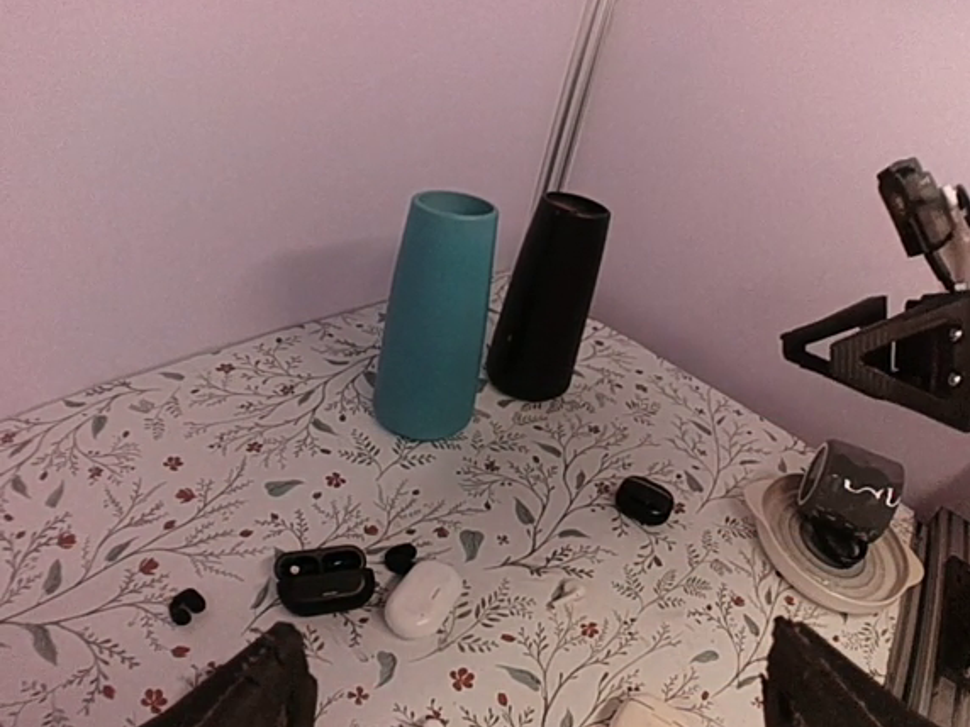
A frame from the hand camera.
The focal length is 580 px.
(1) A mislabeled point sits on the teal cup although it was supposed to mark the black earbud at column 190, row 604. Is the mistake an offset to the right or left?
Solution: right
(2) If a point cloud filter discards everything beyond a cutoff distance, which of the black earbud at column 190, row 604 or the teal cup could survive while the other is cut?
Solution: the black earbud
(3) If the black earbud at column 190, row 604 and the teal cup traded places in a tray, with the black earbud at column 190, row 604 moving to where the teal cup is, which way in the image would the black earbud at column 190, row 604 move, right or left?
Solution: right
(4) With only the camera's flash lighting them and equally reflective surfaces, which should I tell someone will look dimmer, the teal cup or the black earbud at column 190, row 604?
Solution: the teal cup
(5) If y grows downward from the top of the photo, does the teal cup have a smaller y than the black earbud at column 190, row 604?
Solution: yes
